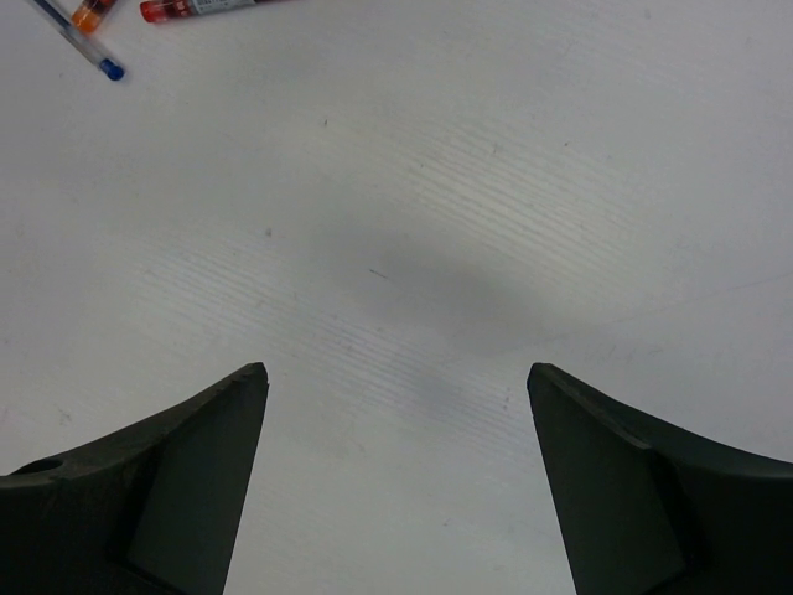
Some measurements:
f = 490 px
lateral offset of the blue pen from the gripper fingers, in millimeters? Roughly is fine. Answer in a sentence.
The left/right gap between the gripper fingers and the blue pen measures 171 mm to the left.

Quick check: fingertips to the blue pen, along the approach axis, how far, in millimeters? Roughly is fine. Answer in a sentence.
The approach-axis offset between the TCP and the blue pen is 192 mm.

